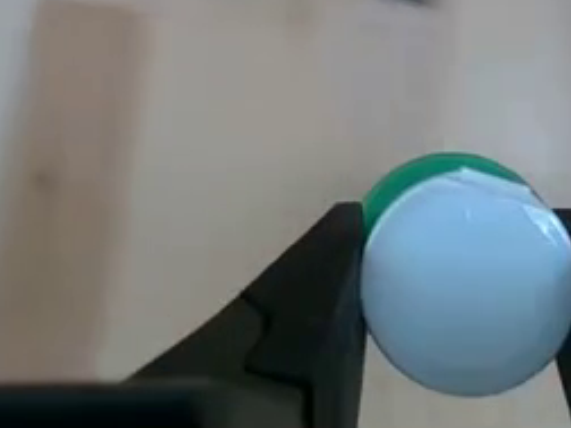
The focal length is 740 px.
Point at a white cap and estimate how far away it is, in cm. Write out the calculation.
Pixel: (467, 277)
Opposite edges: (469, 170), (469, 395)
Apparent size = 395 - 170 = 225 px
Physical size ≈ 2.7 cm
Depth = focal length · physical size / apparent size = 740 · 2.7 / 225 = 8.9 cm
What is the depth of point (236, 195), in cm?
23.6
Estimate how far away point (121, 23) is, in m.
0.239
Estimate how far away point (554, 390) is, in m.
0.236
